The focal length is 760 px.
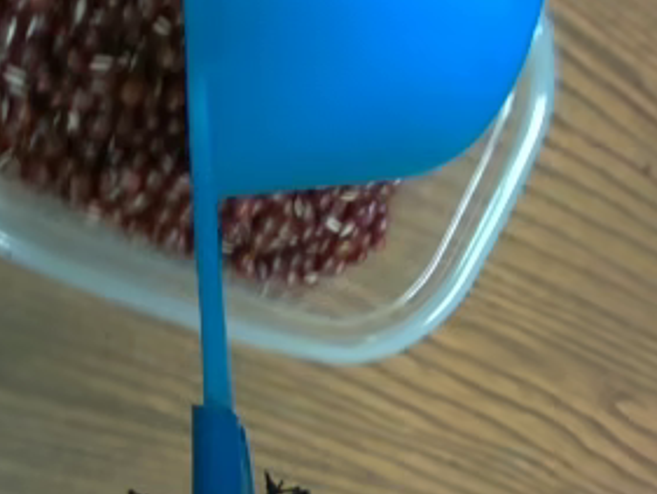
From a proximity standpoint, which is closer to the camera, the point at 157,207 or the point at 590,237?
the point at 157,207

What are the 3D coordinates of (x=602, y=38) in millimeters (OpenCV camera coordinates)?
(103, -79, 303)

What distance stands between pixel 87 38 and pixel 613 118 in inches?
8.65

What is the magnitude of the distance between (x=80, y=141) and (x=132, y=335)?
0.088 meters

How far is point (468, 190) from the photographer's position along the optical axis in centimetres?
21.5

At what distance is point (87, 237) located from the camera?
179mm

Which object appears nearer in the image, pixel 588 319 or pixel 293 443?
pixel 293 443

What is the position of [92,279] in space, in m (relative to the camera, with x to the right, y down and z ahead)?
(-0.055, 0.008, 0.171)

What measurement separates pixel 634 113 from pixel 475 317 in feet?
0.340

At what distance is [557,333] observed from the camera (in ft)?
1.092

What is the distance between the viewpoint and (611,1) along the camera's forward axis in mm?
300

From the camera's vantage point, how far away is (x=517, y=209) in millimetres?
307

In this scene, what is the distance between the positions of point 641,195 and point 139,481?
9.22 inches

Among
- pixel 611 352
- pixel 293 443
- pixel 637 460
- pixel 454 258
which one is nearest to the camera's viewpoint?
pixel 454 258

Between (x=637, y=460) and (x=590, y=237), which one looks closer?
(x=590, y=237)

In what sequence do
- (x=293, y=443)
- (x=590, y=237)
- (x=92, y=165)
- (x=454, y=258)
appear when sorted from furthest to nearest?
(x=590, y=237)
(x=293, y=443)
(x=454, y=258)
(x=92, y=165)

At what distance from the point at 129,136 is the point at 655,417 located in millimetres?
296

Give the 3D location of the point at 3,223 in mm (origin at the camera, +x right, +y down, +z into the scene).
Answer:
(-71, -5, 159)

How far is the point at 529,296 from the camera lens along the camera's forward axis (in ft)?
1.053

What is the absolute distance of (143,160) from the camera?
19.1cm

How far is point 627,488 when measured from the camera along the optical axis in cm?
37.9

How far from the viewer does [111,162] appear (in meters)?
0.188

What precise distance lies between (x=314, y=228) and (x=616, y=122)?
0.523ft
